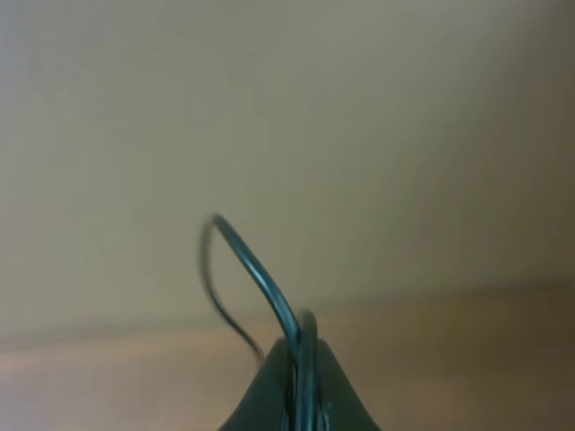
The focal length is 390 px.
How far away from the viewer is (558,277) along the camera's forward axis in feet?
2.108

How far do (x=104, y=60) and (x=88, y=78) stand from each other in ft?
0.089

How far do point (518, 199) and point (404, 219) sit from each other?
172 mm

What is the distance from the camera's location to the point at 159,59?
1.339 ft

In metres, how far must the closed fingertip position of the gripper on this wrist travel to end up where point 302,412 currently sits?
0.023

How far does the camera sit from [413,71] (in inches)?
17.38

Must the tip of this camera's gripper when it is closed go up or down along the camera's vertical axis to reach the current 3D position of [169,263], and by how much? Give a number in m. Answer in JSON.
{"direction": "down", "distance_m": 0.032}

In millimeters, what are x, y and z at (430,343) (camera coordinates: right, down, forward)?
(208, 185, 553)

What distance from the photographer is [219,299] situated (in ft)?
1.926

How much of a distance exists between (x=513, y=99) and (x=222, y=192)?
1.257 feet

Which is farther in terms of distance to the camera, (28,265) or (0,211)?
(28,265)

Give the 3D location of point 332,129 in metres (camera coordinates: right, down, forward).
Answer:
(0.055, -0.104, 0.468)

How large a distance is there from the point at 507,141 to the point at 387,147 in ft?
0.545

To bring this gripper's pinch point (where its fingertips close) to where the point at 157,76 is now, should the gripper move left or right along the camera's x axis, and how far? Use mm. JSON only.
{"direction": "left", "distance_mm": 141}

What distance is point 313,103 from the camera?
0.448 metres

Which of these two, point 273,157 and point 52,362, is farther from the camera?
point 52,362

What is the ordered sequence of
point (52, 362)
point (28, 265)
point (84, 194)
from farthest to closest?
point (52, 362)
point (28, 265)
point (84, 194)

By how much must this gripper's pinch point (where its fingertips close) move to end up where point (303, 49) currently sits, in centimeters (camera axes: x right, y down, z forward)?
(1.4, -21.4, 32.2)

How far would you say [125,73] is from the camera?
41.2 cm

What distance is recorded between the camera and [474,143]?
0.497m

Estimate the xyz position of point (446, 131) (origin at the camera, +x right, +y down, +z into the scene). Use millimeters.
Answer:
(202, -107, 484)

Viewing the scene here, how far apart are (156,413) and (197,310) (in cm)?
15.0

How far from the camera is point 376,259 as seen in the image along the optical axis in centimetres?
58.0

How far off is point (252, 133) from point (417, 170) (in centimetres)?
22.3

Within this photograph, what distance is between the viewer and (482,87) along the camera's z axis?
460mm

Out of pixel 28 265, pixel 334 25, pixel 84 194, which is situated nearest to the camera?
pixel 334 25
